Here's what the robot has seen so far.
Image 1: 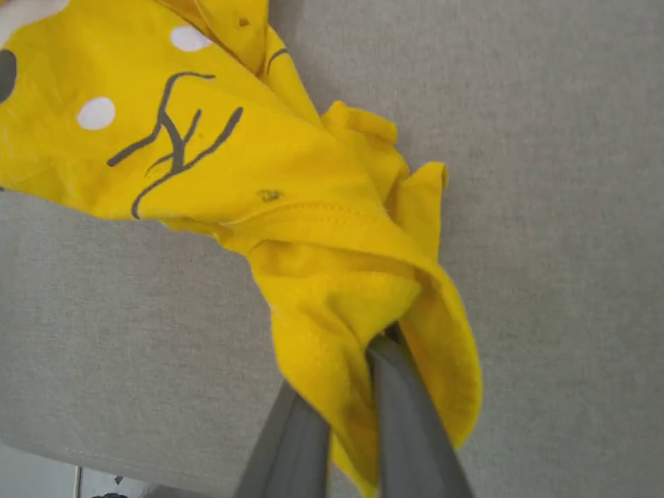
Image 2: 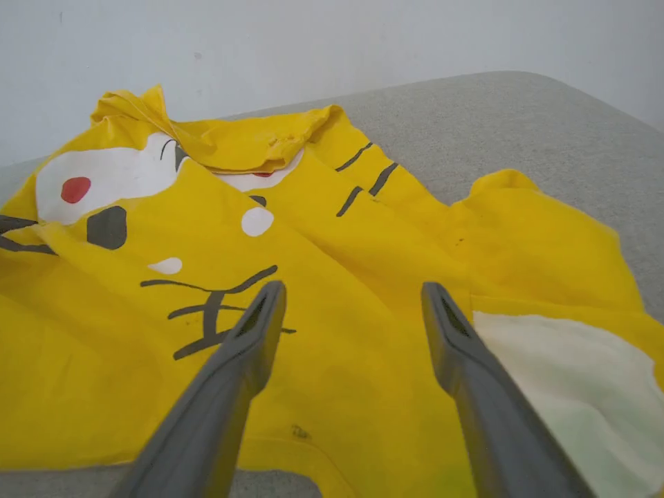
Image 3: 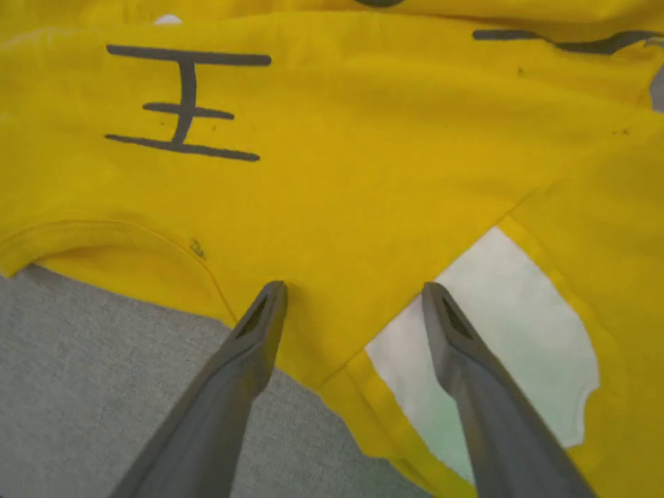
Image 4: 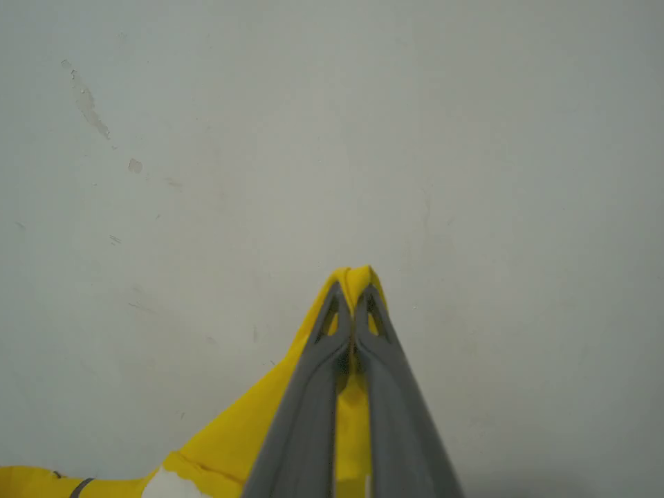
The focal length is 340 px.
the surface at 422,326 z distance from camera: 44.2 cm
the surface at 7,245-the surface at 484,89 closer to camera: The surface at 484,89
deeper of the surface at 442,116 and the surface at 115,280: The surface at 115,280
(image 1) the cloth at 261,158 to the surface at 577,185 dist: 14.0 cm
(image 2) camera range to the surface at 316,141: 27.2 cm
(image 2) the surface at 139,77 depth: 50.1 cm
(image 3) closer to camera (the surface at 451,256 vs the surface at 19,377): The surface at 451,256
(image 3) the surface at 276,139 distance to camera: 12.0 cm
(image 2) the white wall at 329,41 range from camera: 48.4 cm
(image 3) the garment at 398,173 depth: 11.2 cm
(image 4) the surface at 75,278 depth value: 45.6 cm
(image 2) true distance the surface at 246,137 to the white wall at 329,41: 29.4 cm
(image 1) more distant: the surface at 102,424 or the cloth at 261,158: The surface at 102,424
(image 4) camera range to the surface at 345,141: 38.2 cm
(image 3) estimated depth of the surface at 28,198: 12.6 cm
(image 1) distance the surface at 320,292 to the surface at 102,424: 21.1 cm
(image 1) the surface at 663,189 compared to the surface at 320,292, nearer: The surface at 320,292
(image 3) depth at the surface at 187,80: 12.6 cm
